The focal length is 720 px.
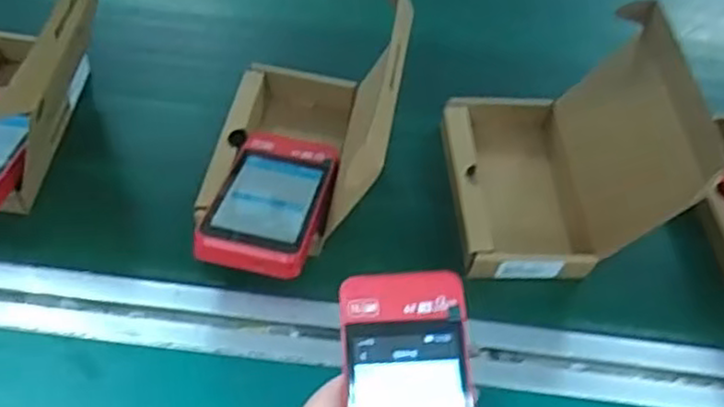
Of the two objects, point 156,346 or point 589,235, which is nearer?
point 156,346

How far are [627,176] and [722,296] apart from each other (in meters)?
0.11

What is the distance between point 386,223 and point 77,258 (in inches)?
7.94

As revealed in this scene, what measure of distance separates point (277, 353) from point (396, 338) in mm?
92

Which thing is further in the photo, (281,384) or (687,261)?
(687,261)

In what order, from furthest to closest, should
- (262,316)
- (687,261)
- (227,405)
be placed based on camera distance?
(687,261) → (262,316) → (227,405)

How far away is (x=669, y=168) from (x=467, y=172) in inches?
4.84

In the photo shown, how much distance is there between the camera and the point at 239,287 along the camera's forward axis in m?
0.45

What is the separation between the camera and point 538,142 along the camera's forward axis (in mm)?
541

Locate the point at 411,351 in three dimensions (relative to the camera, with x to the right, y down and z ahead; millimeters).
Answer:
(24, 72, 351)

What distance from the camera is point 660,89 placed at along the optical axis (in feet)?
1.48

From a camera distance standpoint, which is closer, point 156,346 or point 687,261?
point 156,346

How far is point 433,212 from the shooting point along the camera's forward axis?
49.3 cm

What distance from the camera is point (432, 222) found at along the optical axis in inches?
19.17

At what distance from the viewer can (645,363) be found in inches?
17.35

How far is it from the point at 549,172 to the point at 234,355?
26.2 cm

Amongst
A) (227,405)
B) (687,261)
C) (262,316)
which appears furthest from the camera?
(687,261)

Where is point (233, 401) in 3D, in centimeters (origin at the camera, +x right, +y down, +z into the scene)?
(-7.2, 11.1, 39.8)

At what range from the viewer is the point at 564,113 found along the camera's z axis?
0.52 meters

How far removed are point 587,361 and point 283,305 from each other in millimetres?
189

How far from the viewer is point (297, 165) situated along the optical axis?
468mm

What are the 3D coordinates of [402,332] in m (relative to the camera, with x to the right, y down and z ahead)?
(0.020, 0.064, 0.355)

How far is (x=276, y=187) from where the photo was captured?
440 mm
